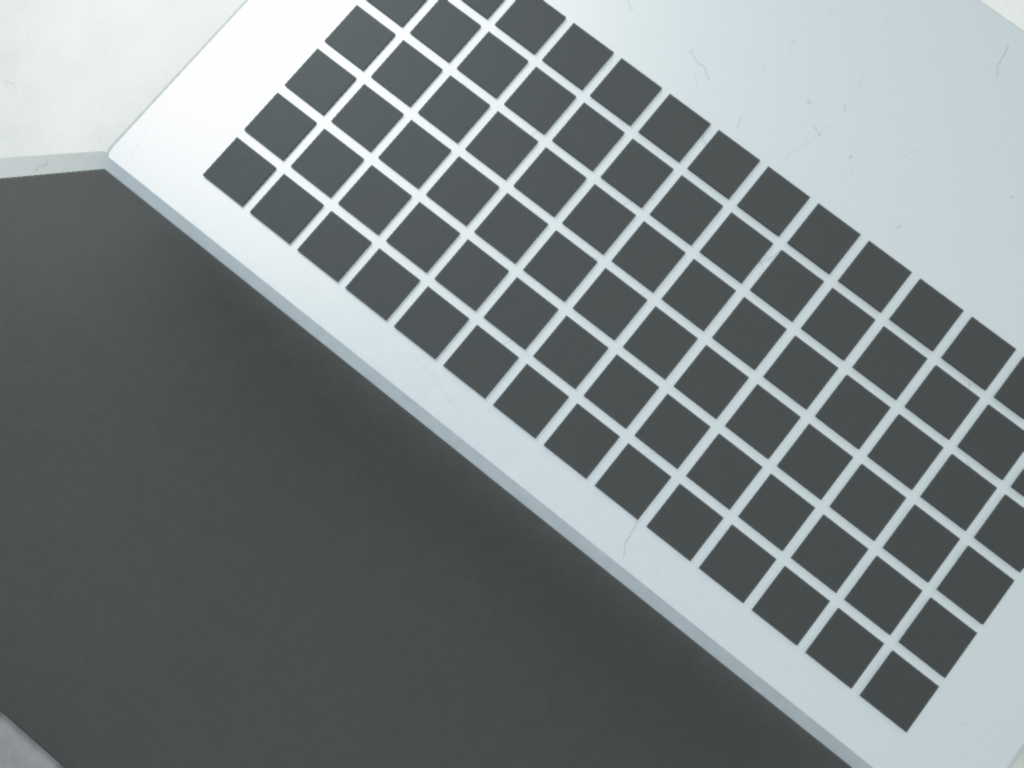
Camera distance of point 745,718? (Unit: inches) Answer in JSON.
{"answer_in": 13.1}

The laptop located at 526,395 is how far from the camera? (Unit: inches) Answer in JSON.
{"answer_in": 14.7}

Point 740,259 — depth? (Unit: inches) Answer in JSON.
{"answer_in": 15.0}

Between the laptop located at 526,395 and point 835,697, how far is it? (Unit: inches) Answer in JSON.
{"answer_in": 4.8}

